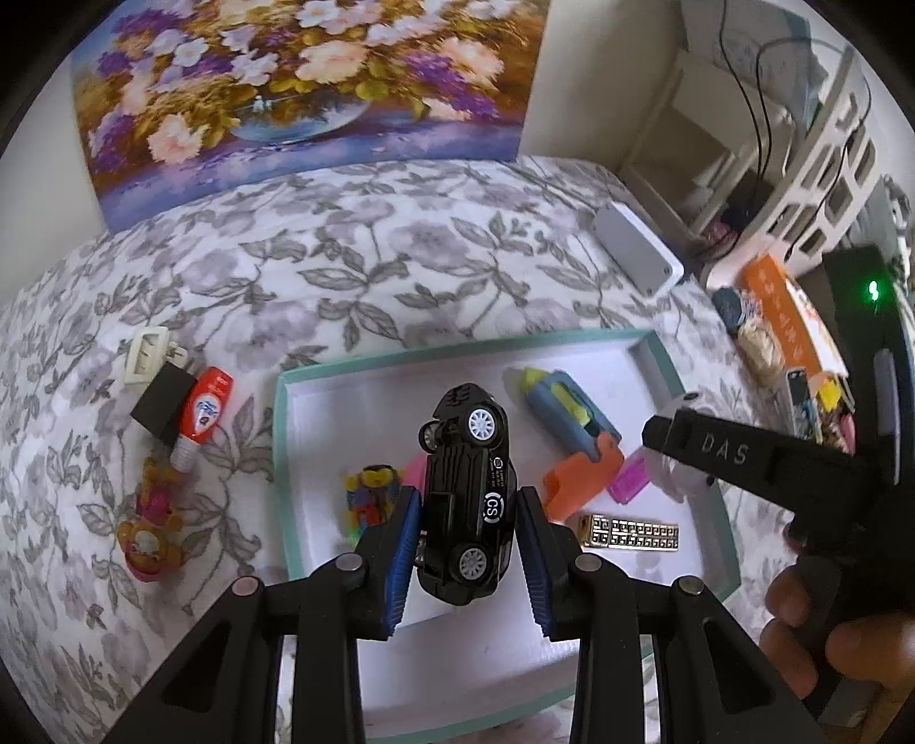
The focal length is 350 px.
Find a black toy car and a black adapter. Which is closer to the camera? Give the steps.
Black toy car: at (466, 487), depth ≈ 10.1 cm
Black adapter: at (163, 407), depth ≈ 17.0 cm
Compare the depths: 10.1 < 17.0
Answer: black toy car
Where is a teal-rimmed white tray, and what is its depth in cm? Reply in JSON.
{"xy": [281, 458], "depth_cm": 17.8}
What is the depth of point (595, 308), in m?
0.298
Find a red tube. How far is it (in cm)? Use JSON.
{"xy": [203, 412], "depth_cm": 18.4}
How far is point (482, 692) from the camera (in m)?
0.159
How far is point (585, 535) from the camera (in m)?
0.199
